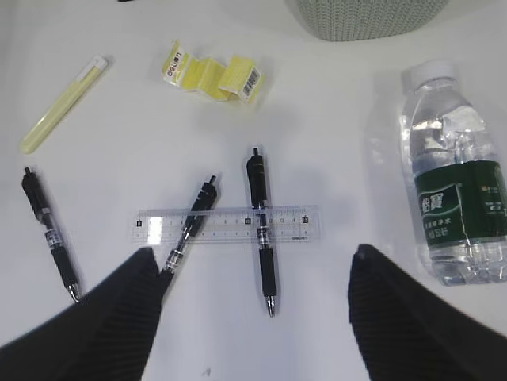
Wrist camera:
(1) Am I, at my fingertips, closer than 78 cm to the yellow pen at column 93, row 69?
Options: Yes | No
Solution: Yes
(2) Does the ruler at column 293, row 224 sit on the left-hand side of the gripper in this picture?
Options: Yes | No
Solution: No
(3) Determine if the end effector, advanced 42 cm along its pointing direction, would still be short of the ruler.
Options: No | Yes
Solution: No
